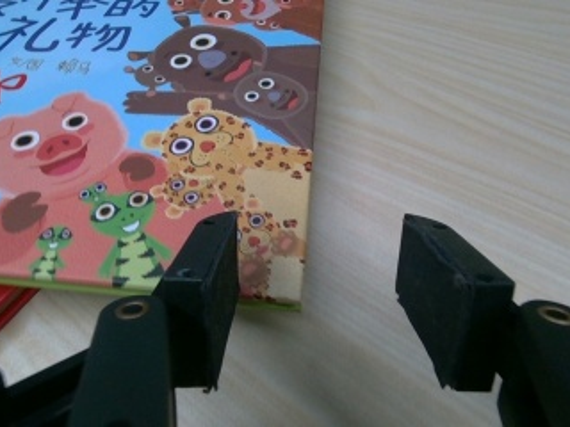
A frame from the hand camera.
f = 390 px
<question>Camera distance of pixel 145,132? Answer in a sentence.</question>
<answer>The estimated depth of pixel 145,132 from the camera is 14 cm.</answer>
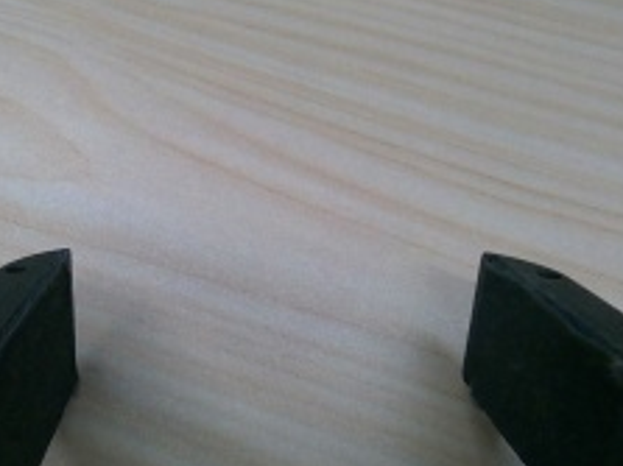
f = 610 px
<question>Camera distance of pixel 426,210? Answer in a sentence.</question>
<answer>The estimated depth of pixel 426,210 from the camera is 13 cm.</answer>
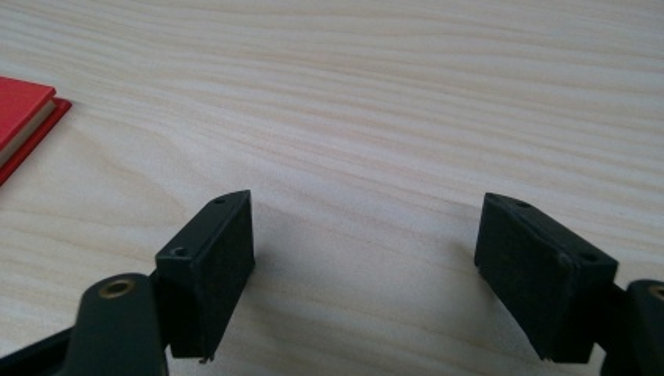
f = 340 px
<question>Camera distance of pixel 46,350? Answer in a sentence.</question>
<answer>The estimated depth of pixel 46,350 from the camera is 6 cm.</answer>
